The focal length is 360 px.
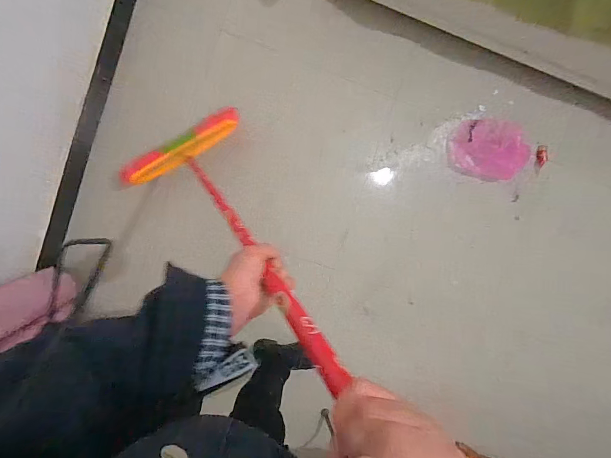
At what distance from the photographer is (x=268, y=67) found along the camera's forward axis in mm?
1226

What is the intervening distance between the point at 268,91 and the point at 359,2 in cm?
39.5

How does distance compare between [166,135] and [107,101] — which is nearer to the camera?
[107,101]

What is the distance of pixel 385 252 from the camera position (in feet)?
4.17

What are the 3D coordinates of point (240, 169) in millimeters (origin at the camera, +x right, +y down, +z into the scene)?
(-242, -220, 1318)

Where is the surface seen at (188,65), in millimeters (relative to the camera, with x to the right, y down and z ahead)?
(-383, -537, 1151)

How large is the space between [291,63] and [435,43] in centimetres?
46.4

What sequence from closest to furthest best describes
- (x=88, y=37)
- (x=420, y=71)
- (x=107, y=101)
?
(x=88, y=37)
(x=107, y=101)
(x=420, y=71)

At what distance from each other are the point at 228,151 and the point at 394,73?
629 mm

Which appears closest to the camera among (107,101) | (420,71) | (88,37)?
(88,37)

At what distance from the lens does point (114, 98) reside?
109.7 cm

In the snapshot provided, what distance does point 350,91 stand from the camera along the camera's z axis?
3.861 feet

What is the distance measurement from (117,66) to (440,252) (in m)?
1.23

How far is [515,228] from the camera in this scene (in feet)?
4.25

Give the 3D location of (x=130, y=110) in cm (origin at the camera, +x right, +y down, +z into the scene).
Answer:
(-57.2, -38.6, 113.2)

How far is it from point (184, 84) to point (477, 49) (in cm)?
95.6

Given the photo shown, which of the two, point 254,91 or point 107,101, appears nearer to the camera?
point 107,101

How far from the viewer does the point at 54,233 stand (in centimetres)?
100.6

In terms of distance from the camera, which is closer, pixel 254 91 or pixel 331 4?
pixel 331 4

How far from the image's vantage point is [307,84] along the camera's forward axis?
1261mm

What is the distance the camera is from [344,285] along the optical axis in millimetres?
1309

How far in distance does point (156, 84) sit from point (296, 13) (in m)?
0.50

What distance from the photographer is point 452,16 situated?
110.1cm
